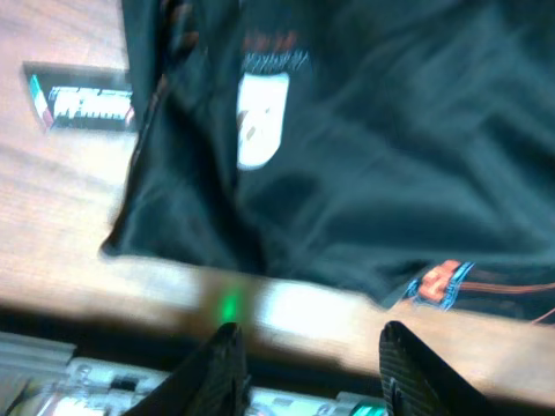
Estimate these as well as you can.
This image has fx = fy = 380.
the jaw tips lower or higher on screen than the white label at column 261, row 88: lower
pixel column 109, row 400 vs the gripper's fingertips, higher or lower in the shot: lower
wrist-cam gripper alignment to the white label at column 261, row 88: left: 2.1 centimetres, up: 4.8 centimetres
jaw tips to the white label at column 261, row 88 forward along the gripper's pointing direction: 9.6 centimetres
